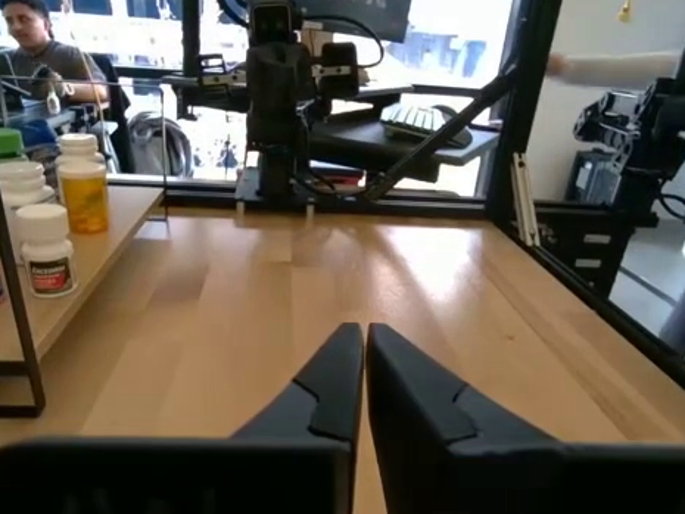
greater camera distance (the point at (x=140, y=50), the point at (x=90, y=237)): point at (x=140, y=50)
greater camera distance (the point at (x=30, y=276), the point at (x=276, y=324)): point at (x=276, y=324)
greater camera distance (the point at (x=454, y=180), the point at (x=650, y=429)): point at (x=454, y=180)
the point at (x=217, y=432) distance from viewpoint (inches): 12
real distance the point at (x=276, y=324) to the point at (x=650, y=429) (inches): 12
